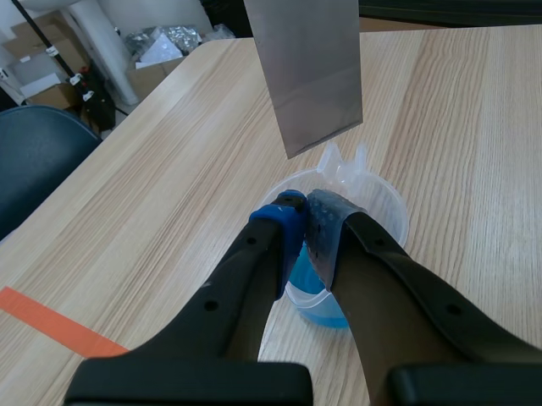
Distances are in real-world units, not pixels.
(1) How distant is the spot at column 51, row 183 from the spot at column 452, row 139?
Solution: Straight-line distance, the spot at column 452, row 139 to the spot at column 51, row 183: 0.530 meters.
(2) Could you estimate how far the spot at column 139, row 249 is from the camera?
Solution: The depth of the spot at column 139, row 249 is 0.337 meters.
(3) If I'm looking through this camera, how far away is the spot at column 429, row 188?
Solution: The depth of the spot at column 429, row 188 is 0.301 meters.
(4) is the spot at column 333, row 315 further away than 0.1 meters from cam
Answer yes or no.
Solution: Yes
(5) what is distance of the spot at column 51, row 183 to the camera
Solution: In this image, the depth of the spot at column 51, row 183 is roughly 0.485 meters.
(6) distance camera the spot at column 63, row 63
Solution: The image puts the spot at column 63, row 63 at a depth of 1.712 meters.
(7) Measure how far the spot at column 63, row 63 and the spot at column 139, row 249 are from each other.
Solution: The spot at column 63, row 63 and the spot at column 139, row 249 are 1.856 meters apart.
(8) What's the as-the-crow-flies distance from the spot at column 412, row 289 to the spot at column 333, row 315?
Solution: A straight line from the spot at column 412, row 289 to the spot at column 333, row 315 would be 0.145 meters long.
